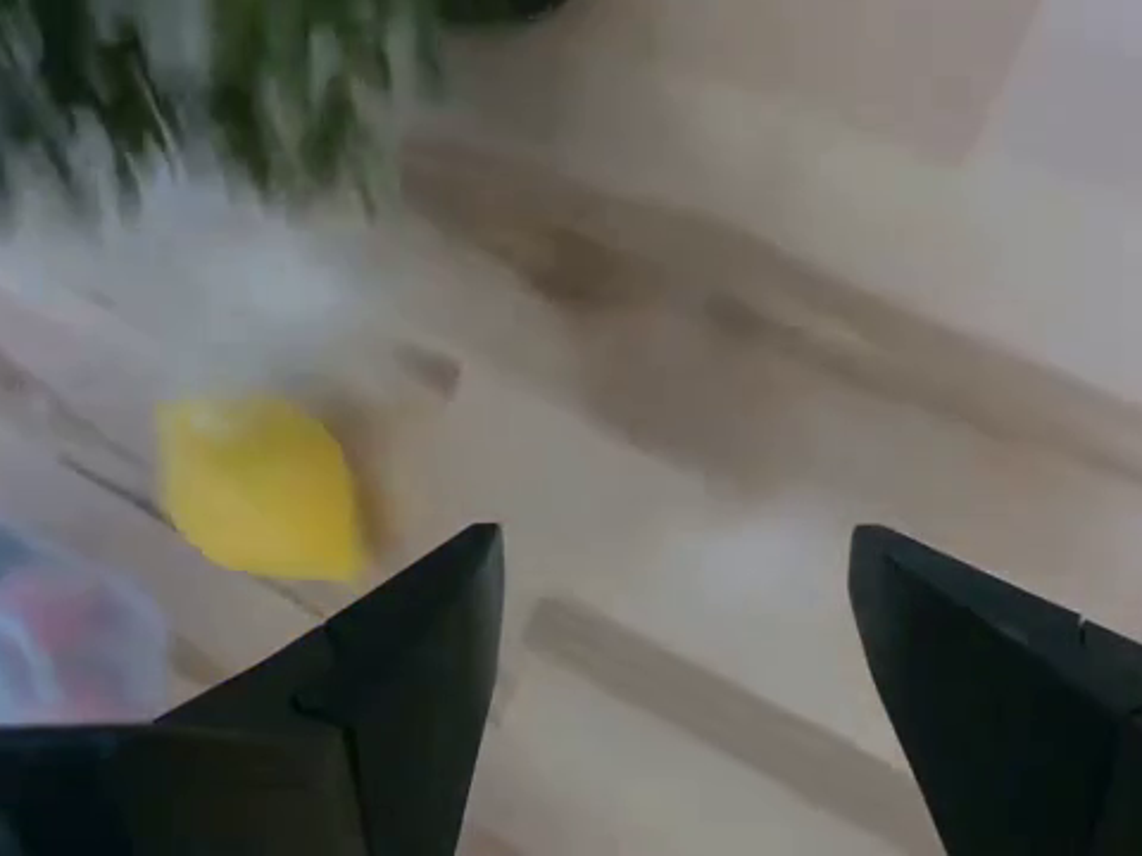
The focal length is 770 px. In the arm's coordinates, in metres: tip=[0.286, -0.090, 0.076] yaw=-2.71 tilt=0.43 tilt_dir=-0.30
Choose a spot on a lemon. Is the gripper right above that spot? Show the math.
Lemon: at (262, 488)
Going straight down, the gripper lands at: (779, 478)
Gap right in the picture ~ -0.131 m
Gap up in the picture ~ -0.005 m
Picture right, in the arm's axes = (cos(yaw), sin(yaw)) = (cos(-2.71), sin(-2.71)) = (-0.908, -0.418)
Picture up, in the arm's axes = (-sin(yaw), cos(yaw)) = (0.418, -0.908)
Move = gap right * picture right + gap up * picture up = -0.131 * (-0.908, -0.418) + (-0.005) * (0.418, -0.908) = (0.117, 0.059) m
Target = tip + move = (0.286, -0.090) + (0.117, 0.059) = (0.403, -0.031) m
Distance to move = sqrt(0.117**2 + 0.059**2) = 0.131 m
Lined up (within 0.02 m)? 0.131 >= 0.02, so no
